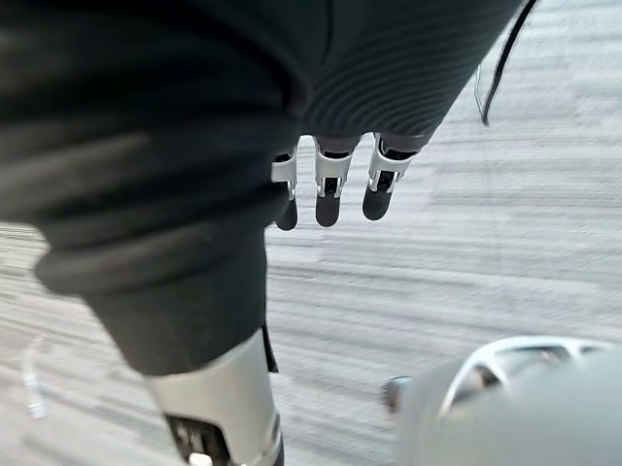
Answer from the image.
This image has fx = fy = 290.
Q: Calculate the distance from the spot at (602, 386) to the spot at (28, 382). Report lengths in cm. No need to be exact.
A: 119 centimetres.
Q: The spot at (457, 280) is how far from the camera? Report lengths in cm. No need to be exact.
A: 52 centimetres.
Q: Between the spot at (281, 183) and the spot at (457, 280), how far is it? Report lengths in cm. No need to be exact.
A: 53 centimetres.
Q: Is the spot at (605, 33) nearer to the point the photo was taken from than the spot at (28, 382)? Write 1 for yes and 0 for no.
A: 1
